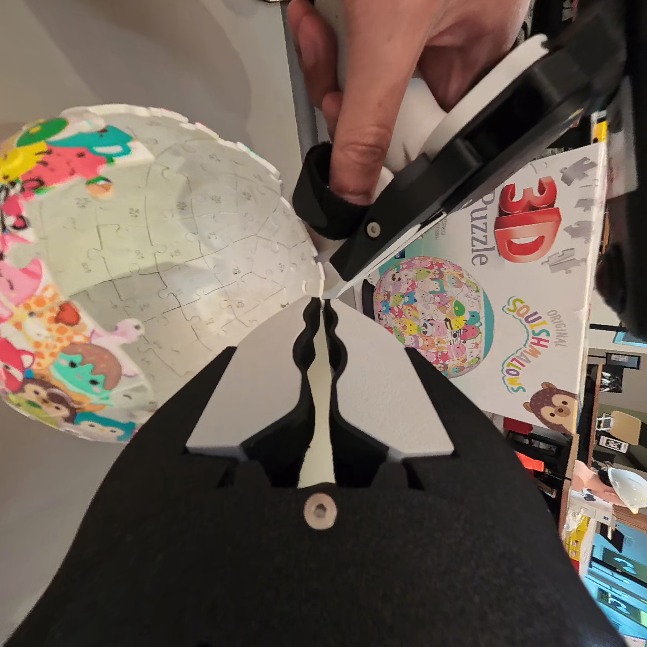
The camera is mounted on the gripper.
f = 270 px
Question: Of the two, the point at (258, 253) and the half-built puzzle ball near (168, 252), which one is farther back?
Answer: point at (258, 253)

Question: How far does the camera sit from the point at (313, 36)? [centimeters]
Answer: 10.3

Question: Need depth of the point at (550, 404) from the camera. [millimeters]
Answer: 202

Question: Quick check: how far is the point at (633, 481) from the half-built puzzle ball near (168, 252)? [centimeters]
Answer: 281.2

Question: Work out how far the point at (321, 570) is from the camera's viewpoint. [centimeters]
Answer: 4.2

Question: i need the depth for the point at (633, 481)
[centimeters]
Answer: 173.6

